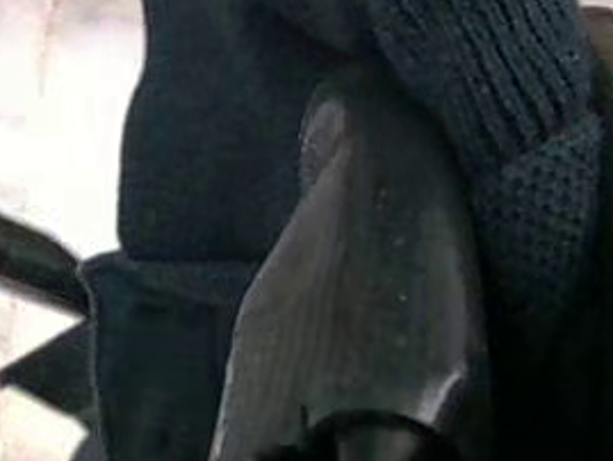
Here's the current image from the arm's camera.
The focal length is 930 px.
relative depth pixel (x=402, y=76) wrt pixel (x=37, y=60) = -1036 millimeters
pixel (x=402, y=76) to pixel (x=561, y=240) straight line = 17 millimeters
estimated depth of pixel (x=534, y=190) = 62 millimeters
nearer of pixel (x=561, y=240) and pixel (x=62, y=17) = Pixel (x=561, y=240)
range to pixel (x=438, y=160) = 63 millimeters
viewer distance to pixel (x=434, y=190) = 60 millimeters
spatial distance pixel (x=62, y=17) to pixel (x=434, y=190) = 1151 millimeters
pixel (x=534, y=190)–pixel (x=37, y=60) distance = 1113 millimeters
